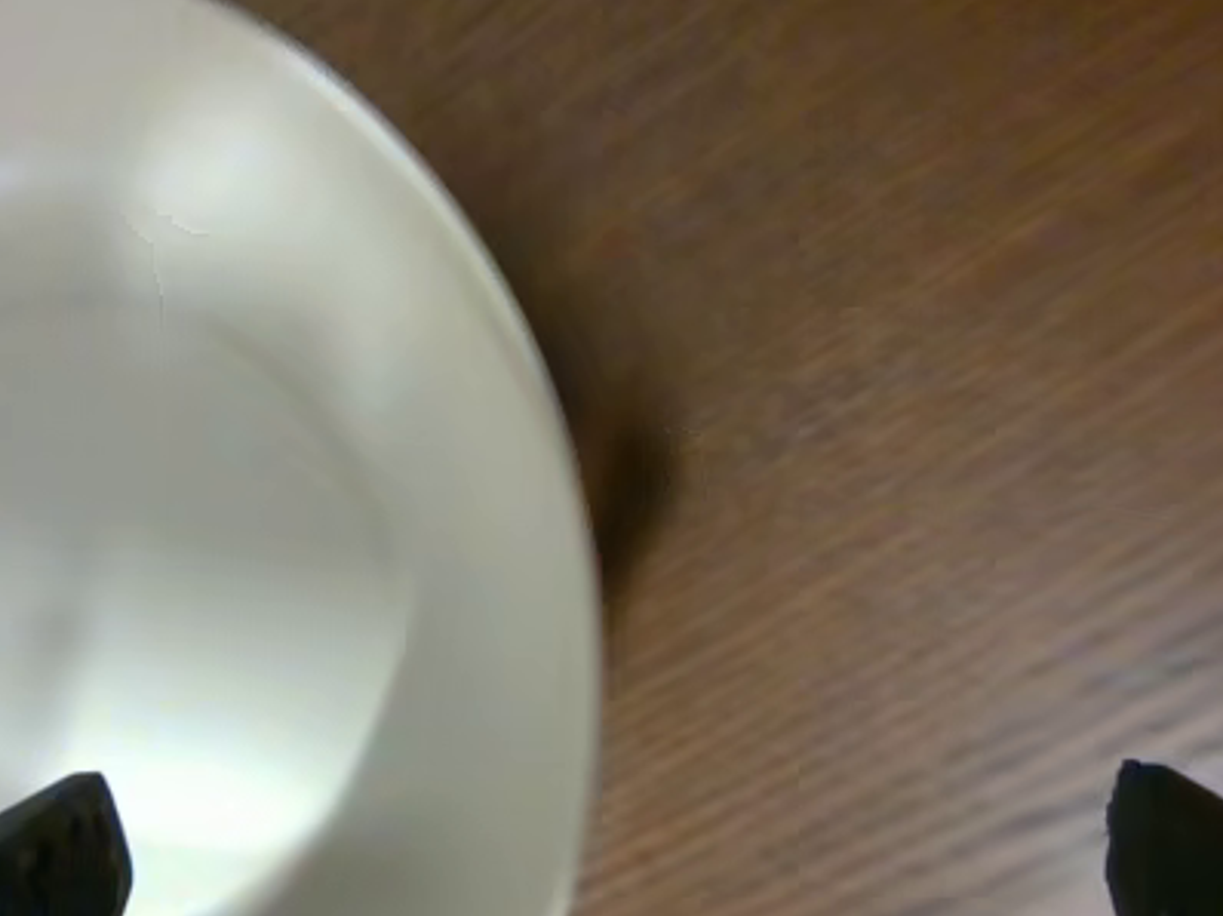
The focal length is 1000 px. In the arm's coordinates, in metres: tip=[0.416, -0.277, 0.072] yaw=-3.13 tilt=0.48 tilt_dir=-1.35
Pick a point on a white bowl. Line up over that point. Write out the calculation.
White bowl: at (99, 481)
Going straight down, the gripper lands at: (643, 685)
Offset right in the picture ≈ -0.103 m
Offset up in the picture ≈ 0.035 m
Picture right, in the arm's axes = (cos(yaw), sin(yaw)) = (cos(-3.13), sin(-3.13)) = (-1.000, -0.012)
Picture up, in the arm's axes = (-sin(yaw), cos(yaw)) = (0.012, -1.000)
Move = offset right × picture right + offset up × picture up = -0.103 × (-1.000, -0.012) + 0.035 × (0.012, -1.000) = (0.103, -0.034) m
Goal = tip + move = (0.416, -0.277) + (0.103, -0.034) = (0.519, -0.311) m
Distance to move = √(0.103² + (-0.034)²) = 0.108 m
Already lined up (within 0.02 m)? 0.108 ≥ 0.02, so no
